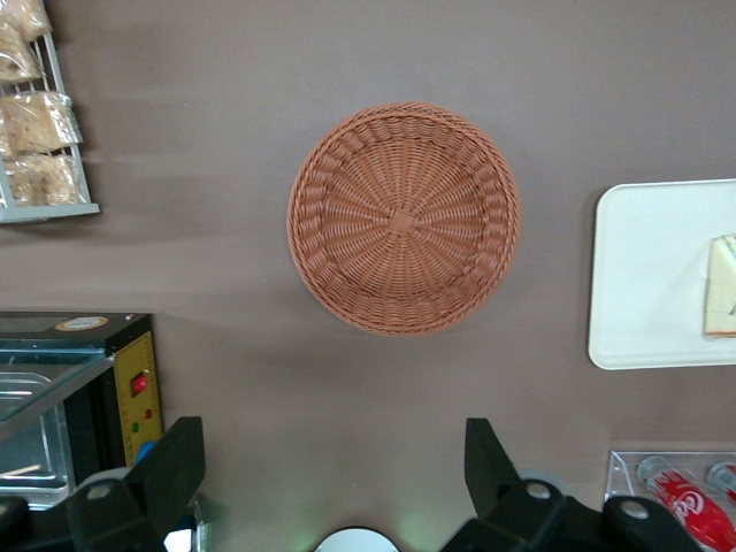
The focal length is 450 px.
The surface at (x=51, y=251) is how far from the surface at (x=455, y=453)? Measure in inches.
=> around 26.5 in
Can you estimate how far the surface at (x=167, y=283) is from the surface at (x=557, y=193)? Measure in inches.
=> around 22.2 in
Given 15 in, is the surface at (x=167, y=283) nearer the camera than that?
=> no
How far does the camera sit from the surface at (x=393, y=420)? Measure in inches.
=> around 26.9 in
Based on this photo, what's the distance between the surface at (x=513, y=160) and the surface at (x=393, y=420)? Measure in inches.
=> around 16.4 in
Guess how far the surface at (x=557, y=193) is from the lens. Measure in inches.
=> around 23.8 in
